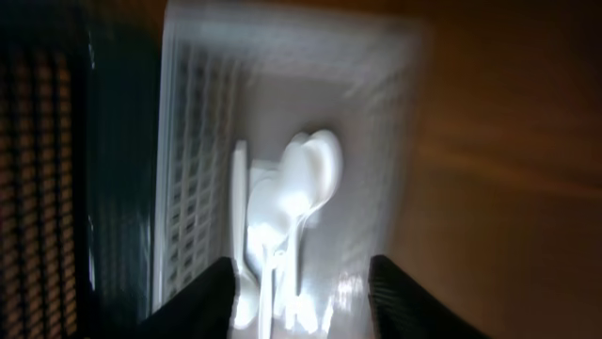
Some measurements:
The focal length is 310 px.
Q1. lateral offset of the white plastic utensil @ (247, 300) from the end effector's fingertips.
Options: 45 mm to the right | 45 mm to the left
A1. 45 mm to the left

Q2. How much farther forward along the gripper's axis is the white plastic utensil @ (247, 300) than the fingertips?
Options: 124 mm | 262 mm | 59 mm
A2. 124 mm

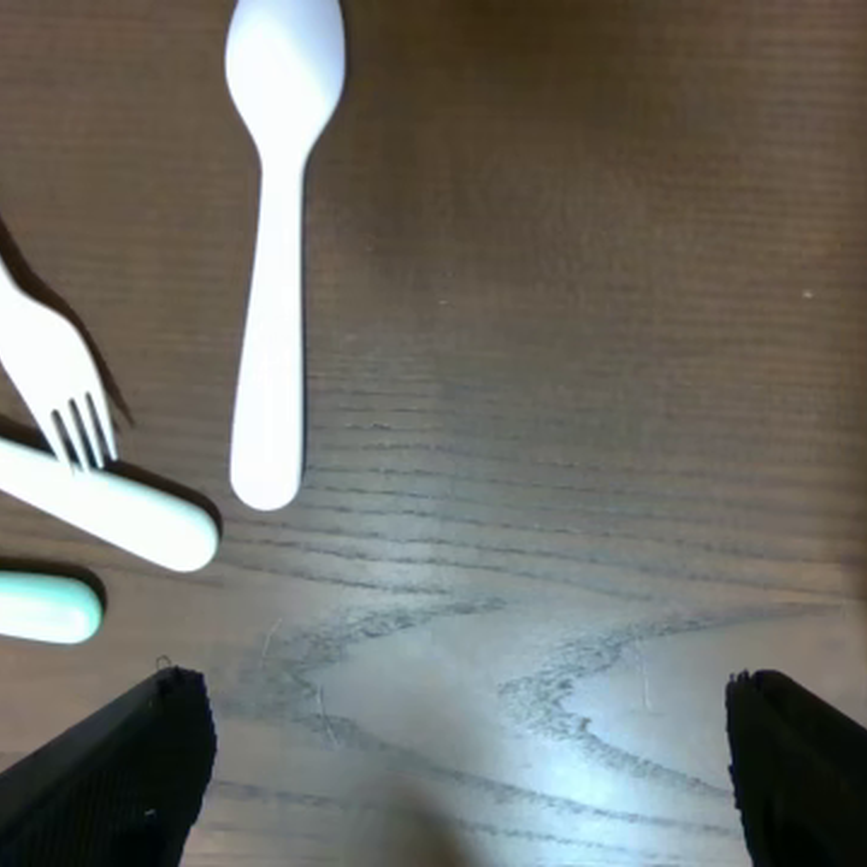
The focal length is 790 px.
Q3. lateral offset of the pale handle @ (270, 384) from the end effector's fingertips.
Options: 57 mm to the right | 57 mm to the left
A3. 57 mm to the left

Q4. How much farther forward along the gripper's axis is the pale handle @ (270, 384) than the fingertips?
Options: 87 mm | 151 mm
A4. 151 mm

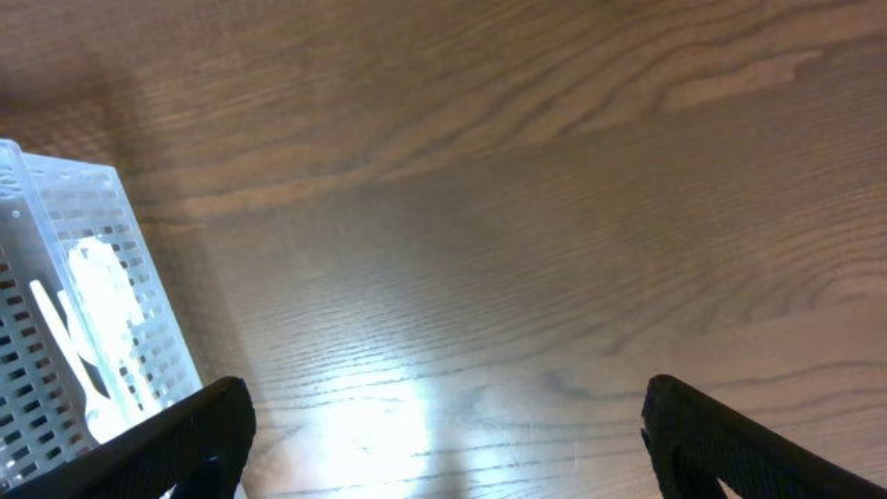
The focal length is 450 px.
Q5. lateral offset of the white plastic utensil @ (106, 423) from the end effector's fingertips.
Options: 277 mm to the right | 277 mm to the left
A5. 277 mm to the left

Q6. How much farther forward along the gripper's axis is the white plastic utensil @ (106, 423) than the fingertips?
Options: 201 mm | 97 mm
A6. 201 mm

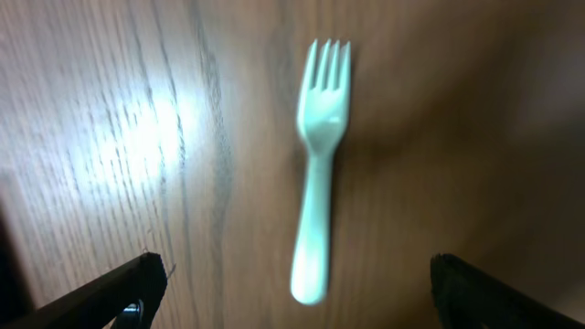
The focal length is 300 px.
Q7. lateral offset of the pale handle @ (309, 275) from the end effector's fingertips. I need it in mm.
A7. 10 mm to the right

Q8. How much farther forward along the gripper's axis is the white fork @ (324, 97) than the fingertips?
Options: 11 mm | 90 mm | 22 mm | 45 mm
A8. 90 mm

